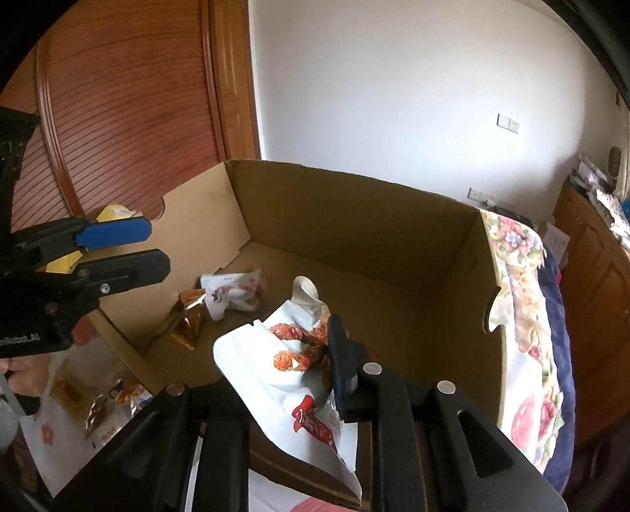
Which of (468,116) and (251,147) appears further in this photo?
(251,147)

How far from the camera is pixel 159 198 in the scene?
786 millimetres

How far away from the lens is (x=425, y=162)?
150.1cm

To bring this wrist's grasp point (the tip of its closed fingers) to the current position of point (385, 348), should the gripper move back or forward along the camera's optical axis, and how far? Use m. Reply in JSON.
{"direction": "forward", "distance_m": 0.090}

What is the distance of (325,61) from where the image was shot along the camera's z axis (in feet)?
4.267

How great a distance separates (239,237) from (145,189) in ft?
2.198

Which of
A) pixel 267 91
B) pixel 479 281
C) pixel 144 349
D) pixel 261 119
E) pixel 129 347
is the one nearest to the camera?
pixel 479 281

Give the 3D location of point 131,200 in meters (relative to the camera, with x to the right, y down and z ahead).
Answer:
(-0.630, -0.215, 0.674)

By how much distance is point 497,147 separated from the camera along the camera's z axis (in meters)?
1.136

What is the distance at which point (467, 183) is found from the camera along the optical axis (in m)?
1.422

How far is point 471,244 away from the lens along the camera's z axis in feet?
0.604

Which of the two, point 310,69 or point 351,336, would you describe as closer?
point 351,336

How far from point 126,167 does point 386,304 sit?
2.870ft

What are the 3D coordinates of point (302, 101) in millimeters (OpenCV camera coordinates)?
(-50, -1248, 1606)

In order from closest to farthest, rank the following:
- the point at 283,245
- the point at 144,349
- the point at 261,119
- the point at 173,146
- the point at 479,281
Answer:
the point at 479,281, the point at 144,349, the point at 283,245, the point at 173,146, the point at 261,119

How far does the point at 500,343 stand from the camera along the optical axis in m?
0.088

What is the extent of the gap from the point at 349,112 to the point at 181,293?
5.743ft

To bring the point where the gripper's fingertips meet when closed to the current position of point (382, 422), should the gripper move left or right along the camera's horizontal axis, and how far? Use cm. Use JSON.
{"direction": "right", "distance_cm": 1.9}

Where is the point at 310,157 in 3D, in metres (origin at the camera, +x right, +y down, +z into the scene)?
(0.012, -0.875, 1.925)

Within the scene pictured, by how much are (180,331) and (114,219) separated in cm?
47.9

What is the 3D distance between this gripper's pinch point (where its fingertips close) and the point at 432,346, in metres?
0.144

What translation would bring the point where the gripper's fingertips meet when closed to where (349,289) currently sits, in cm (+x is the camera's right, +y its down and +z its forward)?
(4.6, -0.3, 15.2)

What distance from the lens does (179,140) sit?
77.8 cm

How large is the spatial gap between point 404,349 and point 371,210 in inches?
5.73

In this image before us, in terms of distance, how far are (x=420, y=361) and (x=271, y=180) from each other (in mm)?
257

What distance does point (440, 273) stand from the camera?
24.0 cm
